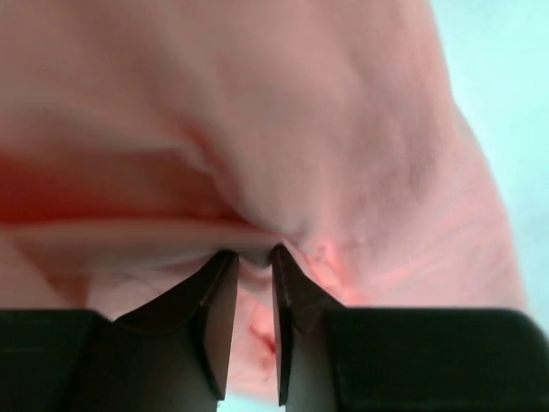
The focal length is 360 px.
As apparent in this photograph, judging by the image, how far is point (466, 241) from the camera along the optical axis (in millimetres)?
170

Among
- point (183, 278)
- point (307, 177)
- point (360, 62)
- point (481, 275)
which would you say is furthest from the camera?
point (481, 275)

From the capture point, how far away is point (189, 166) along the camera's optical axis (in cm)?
11.5

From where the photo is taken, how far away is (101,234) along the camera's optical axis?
0.398ft

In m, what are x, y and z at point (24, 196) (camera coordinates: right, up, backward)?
(-0.080, 0.003, -0.110)

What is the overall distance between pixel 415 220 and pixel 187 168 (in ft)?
0.31

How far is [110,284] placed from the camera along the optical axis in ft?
0.47

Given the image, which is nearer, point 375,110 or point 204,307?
point 204,307

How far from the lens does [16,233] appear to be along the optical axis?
0.12 metres

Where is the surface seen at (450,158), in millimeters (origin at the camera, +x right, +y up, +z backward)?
(64, 17, -129)

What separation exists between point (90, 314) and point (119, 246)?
0.10 metres

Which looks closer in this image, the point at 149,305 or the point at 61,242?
the point at 149,305

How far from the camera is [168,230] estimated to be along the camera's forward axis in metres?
0.13

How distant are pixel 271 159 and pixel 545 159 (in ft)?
0.38

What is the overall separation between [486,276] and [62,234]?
20.8 centimetres

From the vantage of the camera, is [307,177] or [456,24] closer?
[456,24]

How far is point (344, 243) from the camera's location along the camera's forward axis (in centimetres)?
15.1

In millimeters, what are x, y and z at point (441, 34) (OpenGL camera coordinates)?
(45, 46, -96)

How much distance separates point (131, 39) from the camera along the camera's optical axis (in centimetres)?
8.8

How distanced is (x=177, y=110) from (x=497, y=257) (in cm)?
17.7

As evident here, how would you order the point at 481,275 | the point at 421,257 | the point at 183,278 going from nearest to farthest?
the point at 183,278 < the point at 421,257 < the point at 481,275

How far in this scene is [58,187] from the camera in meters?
0.11

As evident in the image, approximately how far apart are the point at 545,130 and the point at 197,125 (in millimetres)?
125
